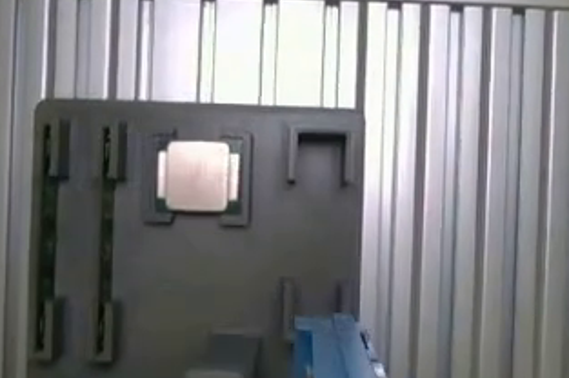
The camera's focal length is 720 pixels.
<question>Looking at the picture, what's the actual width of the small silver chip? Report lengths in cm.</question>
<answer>4.8 centimetres or so.</answer>
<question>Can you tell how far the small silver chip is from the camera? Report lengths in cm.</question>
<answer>The small silver chip sits about 43.3 centimetres away.</answer>
